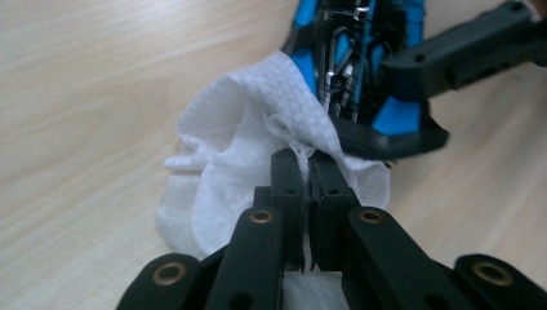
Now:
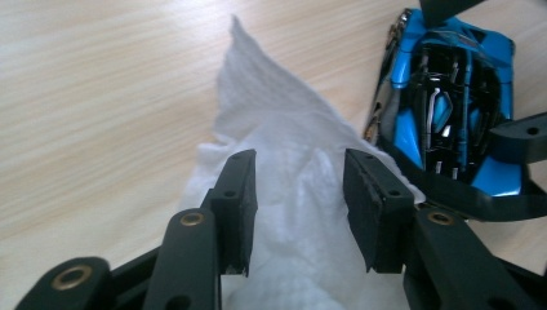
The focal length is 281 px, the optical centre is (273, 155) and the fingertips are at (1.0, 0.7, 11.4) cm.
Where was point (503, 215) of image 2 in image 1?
[395, 152]
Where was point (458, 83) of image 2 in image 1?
[360, 19]
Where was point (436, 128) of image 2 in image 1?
[336, 68]
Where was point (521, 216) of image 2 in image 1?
[412, 152]
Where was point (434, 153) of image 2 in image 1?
[333, 95]
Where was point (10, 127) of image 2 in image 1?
out of view
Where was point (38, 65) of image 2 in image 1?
out of view
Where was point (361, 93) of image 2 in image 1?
[272, 43]
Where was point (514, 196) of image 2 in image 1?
[408, 134]
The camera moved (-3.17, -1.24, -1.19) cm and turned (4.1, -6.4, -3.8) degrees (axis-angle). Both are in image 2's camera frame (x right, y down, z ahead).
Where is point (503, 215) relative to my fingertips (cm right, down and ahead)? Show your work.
In image 1: (395, 152)
Lens distortion: small
Corrected for the turn = (395, 152) rotated by (-4.1, 6.4, 3.8) degrees = (434, 182)
Disparity in x = 434 - 503 = -69 px
Pixels from centre = 434 - 273 = 161 px
Depth = (focal length * move right - pixels from centre * move ahead) / disparity = (281 * (-3.17) - 161 * (-1.19)) / (-69) = (-890.77 - (-191.59)) / (-69) = -699.18 / (-69) = 10.1 cm
Right of the camera = (x - centre x) * depth / focal length = (503 - 273) * 10.1 / 281 = 8.3 cm
Down from the camera = (y - centre y) * depth / focal length = (215 - 155) * 10.1 / 281 = 2.2 cm
From the fingertips = (right, down, depth) - fingertips = (8.3, 2.2, 10.1) - (1.0, 0.7, 11.4) = (7.3, 1.5, -1.3) cm
Between the fingers? no
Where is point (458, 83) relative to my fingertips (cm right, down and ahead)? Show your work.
In image 1: (360, 19)
Lens distortion: small
Corrected for the turn = (360, 19) rotated by (-4.1, 6.4, 3.8) degrees = (401, 45)
Disparity in x = 401 - 458 = -57 px
Pixels from centre = 401 - 273 = 128 px
Depth = (focal length * move right - pixels from centre * move ahead) / disparity = (281 * (-3.17) - 128 * (-1.19)) / (-57) = (-890.77 - (-152.32)) / (-57) = -738.45 / (-57) = 13.0 cm
Right of the camera = (x - centre x) * depth / focal length = (458 - 273) * 13.0 / 281 = 8.6 cm
Down from the camera = (y - centre y) * depth / focal length = (83 - 155) * 13.0 / 281 = -3.3 cm
From the fingertips = (right, down, depth) - fingertips = (8.6, -3.3, 13.0) - (1.0, 0.7, 11.4) = (7.6, -4.0, 1.6) cm
Between the fingers? no
